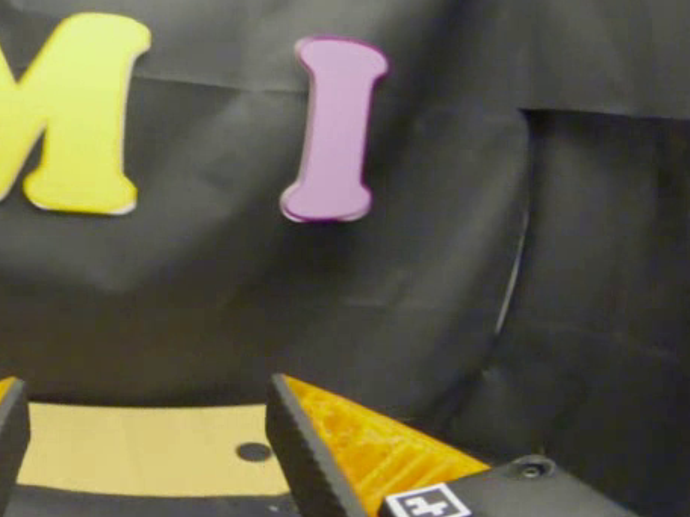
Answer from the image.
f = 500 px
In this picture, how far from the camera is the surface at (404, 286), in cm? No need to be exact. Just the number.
89
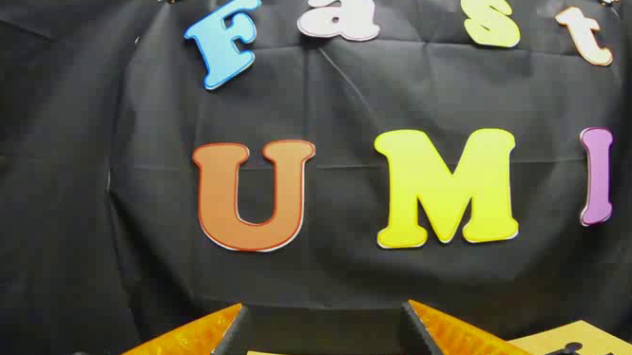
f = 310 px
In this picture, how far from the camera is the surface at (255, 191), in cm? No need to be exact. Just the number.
70
